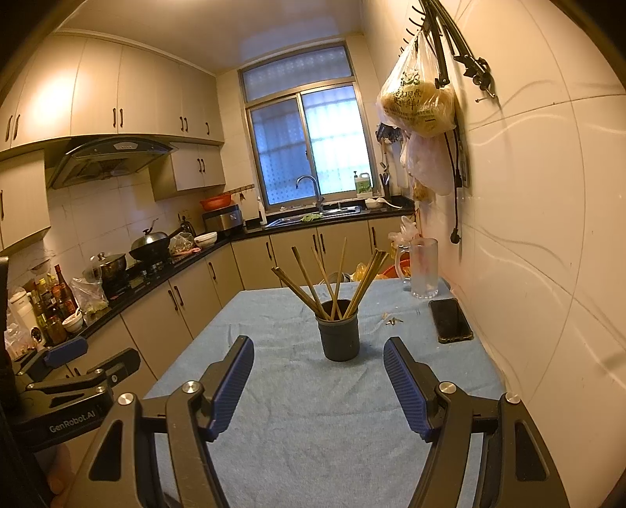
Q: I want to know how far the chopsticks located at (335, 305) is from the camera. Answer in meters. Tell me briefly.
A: The estimated depth of the chopsticks located at (335, 305) from the camera is 0.463 m.
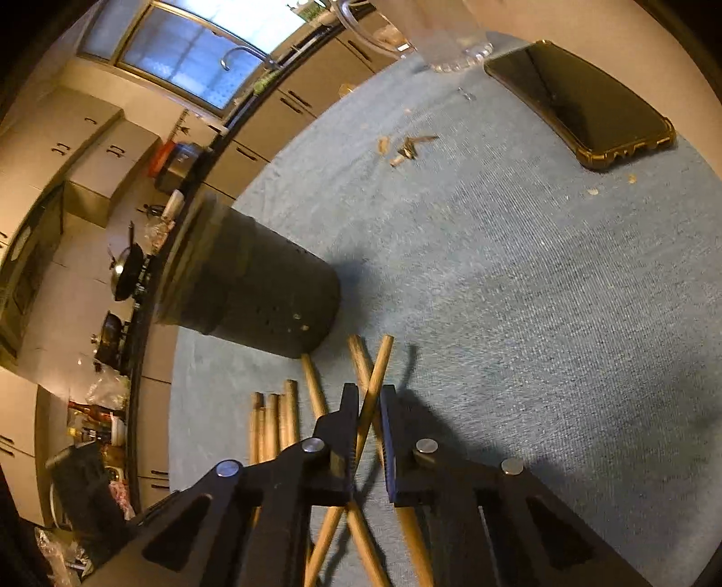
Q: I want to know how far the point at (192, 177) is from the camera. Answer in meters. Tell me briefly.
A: The estimated depth of the point at (192, 177) from the camera is 1.203 m.
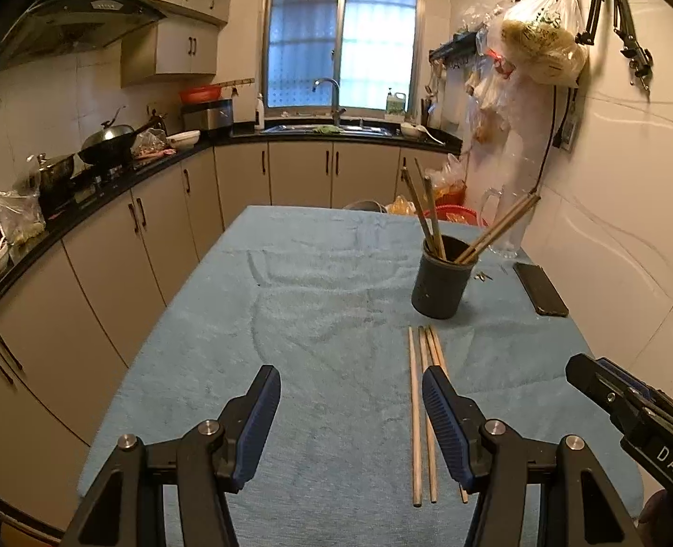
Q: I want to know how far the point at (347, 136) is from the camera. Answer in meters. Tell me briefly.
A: The estimated depth of the point at (347, 136) from the camera is 1.429 m.
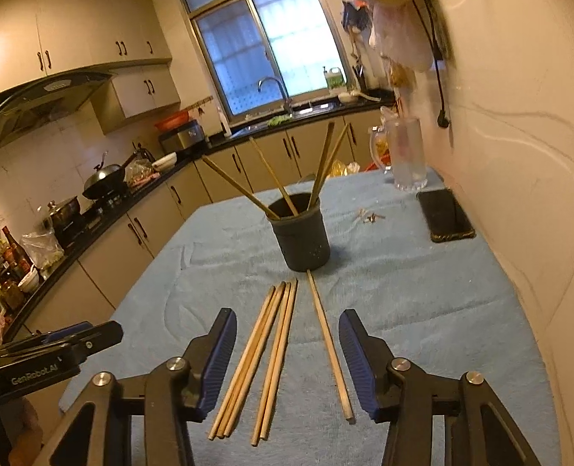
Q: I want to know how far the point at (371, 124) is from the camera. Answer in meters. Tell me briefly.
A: The estimated depth of the point at (371, 124) from the camera is 1.381 m.
